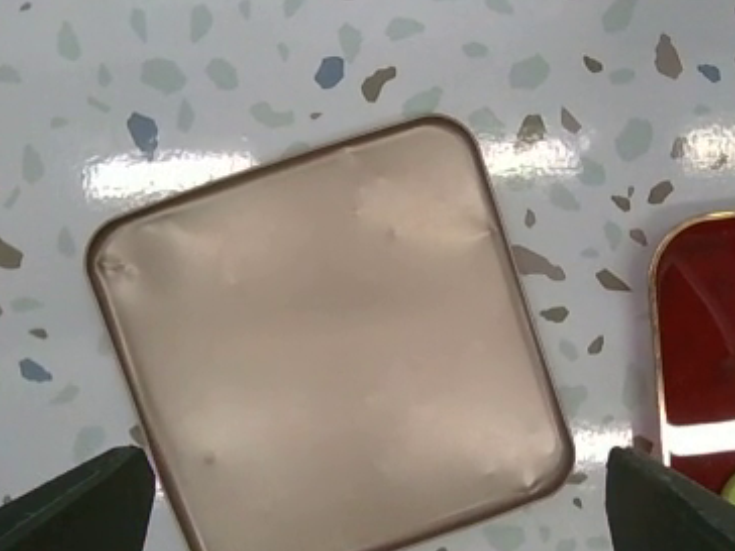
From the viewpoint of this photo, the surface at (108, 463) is 13.2 centimetres away.
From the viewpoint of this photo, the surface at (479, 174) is 36.4 centimetres away.
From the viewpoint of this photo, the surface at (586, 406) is 36.7 centimetres away.
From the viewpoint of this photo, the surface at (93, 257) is 36.6 centimetres away.
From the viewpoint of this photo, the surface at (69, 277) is 36.8 centimetres away.
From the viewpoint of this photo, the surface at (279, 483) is 36.7 centimetres away.
